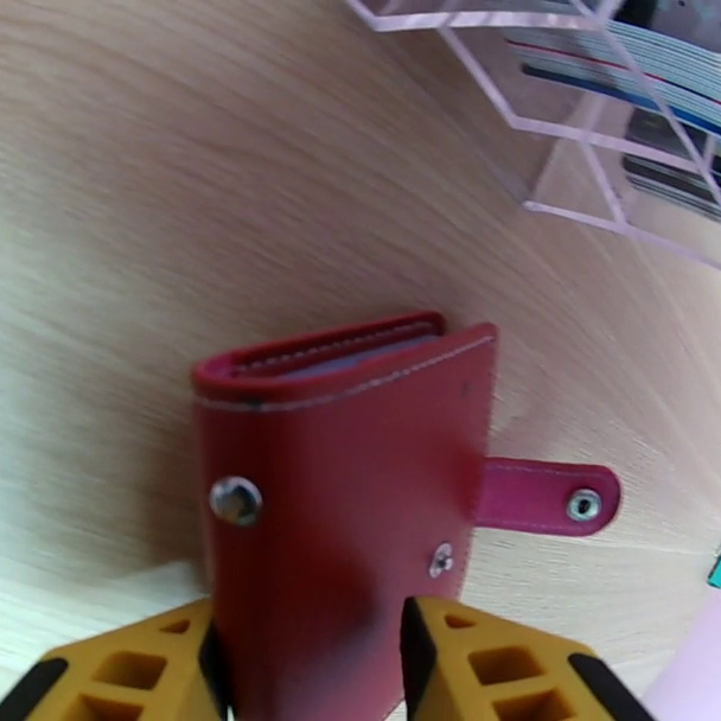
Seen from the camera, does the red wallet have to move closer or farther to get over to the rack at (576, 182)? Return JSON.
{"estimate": "farther"}
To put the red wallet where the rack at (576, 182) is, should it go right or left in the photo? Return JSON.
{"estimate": "right"}
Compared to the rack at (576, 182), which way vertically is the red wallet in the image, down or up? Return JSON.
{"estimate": "down"}
